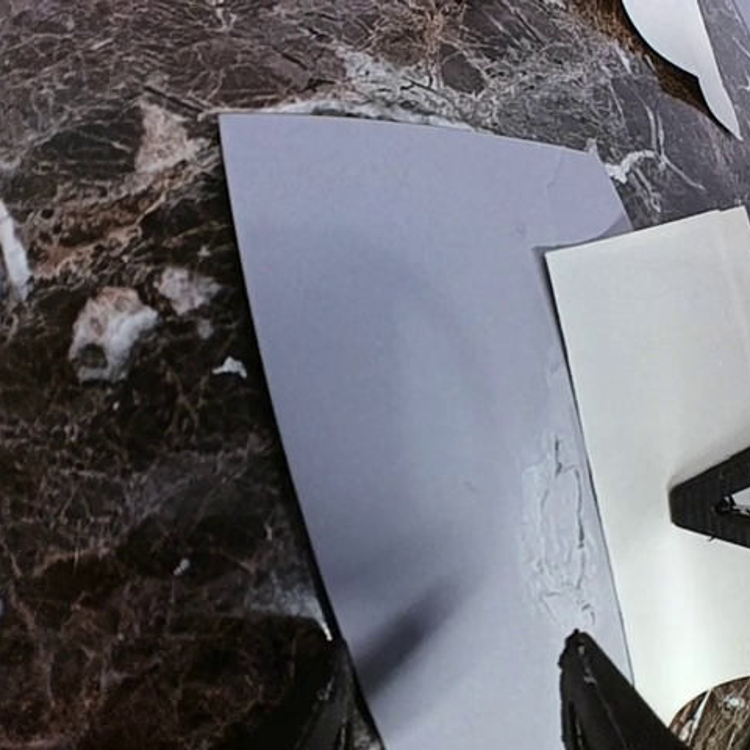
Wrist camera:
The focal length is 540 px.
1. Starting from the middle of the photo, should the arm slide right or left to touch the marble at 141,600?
left
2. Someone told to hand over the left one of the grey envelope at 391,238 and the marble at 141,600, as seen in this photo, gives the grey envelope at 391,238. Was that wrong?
yes
